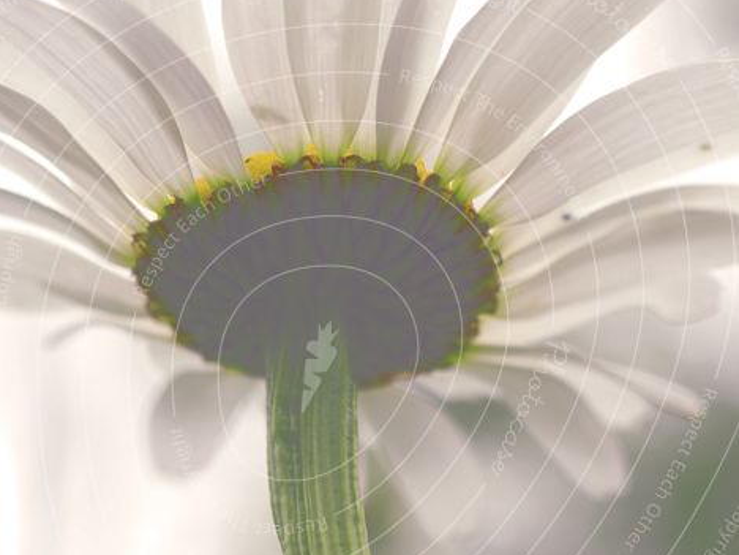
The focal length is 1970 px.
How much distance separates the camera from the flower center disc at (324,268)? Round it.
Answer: 11 centimeters.
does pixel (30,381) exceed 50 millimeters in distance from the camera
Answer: Yes.
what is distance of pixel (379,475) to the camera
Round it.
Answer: 11 centimeters.
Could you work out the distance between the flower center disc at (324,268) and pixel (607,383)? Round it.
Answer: 2 centimeters.
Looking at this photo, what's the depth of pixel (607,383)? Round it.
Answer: 11 centimeters.
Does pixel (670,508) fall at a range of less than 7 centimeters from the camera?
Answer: No.
